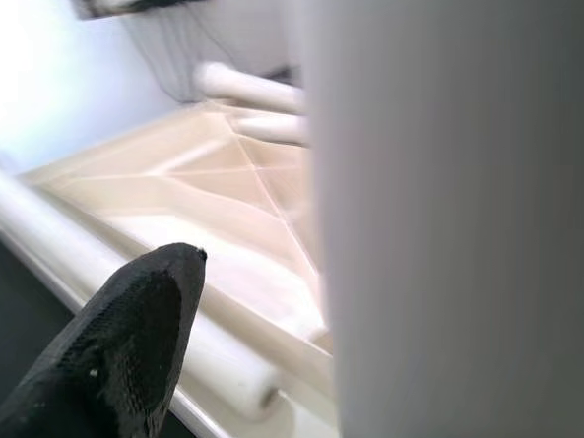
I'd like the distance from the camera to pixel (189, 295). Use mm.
I'd say 86mm.
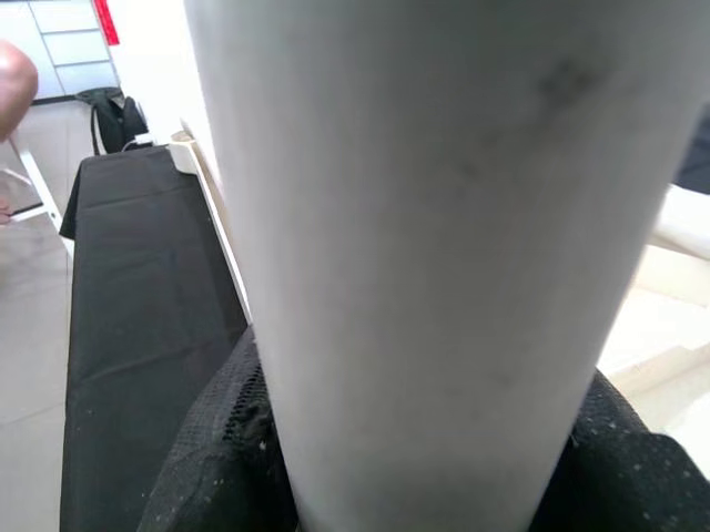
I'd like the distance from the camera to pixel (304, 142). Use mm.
I'd say 41mm.
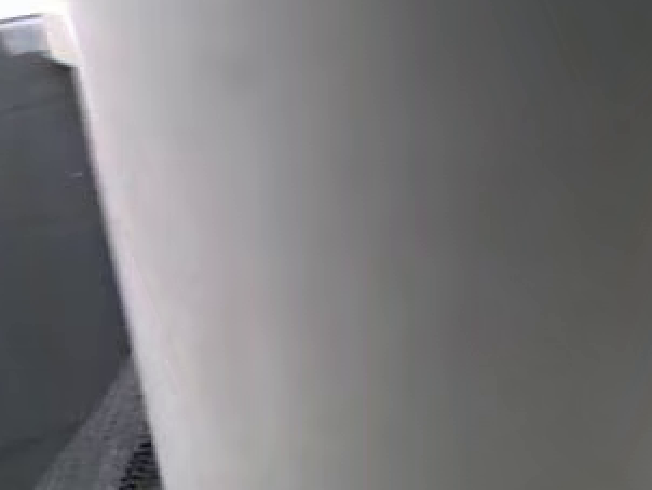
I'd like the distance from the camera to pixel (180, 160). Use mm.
I'd say 49mm.
